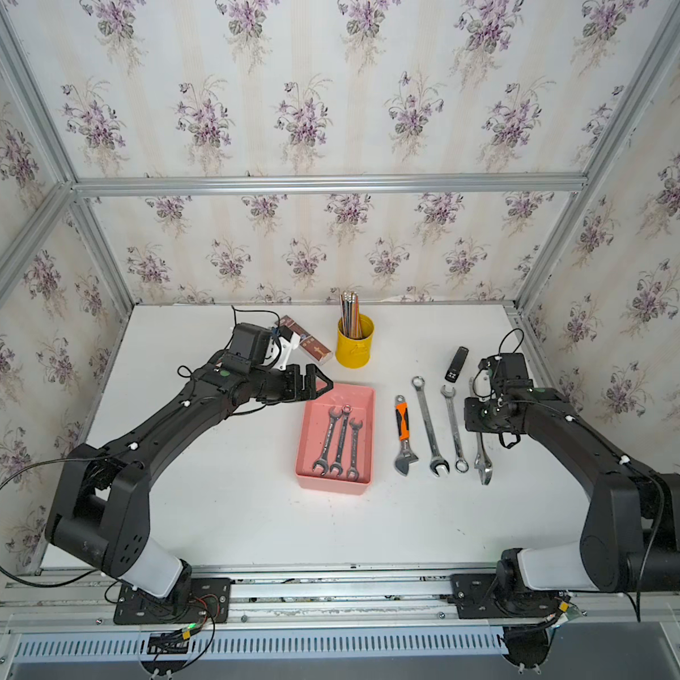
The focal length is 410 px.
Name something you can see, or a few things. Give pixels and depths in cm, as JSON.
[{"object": "yellow pencil cup", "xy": [349, 352], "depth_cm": 102.4}, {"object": "bundle of coloured pencils", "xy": [351, 303], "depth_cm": 101.3}]
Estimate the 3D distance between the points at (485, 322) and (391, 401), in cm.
41.6
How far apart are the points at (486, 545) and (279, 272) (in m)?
0.830
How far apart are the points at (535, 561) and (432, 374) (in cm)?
50.4
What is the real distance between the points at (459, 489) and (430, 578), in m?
0.200
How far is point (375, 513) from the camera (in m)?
0.853
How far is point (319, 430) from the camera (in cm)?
96.5
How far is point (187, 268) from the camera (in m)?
1.166
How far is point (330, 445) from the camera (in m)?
0.939
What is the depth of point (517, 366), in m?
0.718
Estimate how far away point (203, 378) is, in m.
0.620
